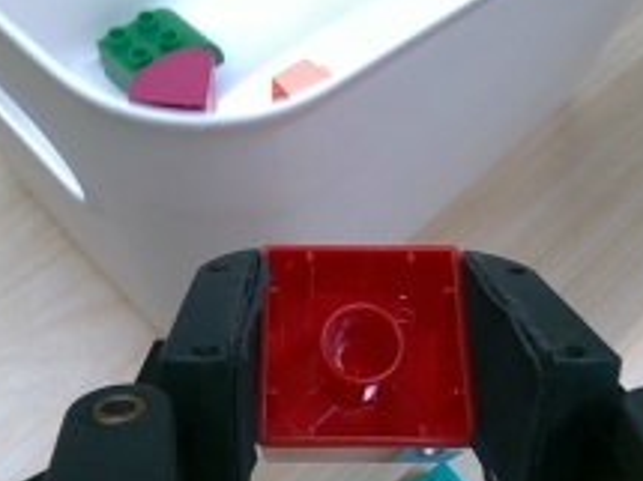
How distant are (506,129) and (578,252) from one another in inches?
2.67

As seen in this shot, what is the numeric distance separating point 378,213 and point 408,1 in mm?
187

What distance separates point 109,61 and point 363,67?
20.2cm

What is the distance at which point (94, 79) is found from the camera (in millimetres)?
296

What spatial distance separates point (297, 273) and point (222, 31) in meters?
0.257

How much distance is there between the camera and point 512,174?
0.302 metres

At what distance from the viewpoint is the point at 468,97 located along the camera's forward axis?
0.185 m

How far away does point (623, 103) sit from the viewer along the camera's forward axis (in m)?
0.331

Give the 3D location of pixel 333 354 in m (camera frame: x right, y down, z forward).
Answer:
(0.002, 0.017, 0.093)

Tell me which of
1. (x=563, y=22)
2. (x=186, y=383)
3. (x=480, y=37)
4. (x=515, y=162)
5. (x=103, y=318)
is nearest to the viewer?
(x=186, y=383)

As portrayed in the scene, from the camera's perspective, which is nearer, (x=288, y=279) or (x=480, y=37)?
(x=288, y=279)

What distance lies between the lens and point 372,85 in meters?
0.132

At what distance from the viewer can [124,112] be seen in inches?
4.46

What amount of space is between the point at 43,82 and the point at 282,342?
7.1cm

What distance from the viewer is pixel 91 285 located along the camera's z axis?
0.257 metres

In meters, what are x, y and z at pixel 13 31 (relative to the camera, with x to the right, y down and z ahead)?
(-0.057, -0.039, 0.121)

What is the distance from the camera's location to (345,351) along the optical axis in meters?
0.096

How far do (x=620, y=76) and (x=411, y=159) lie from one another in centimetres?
20.6

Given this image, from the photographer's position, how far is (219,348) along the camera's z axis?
3.01 inches

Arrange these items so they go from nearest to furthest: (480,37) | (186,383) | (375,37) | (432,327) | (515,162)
(186,383)
(432,327)
(480,37)
(515,162)
(375,37)

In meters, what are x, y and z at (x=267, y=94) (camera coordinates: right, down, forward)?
(-0.025, -0.068, 0.308)

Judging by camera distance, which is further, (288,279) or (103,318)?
(103,318)
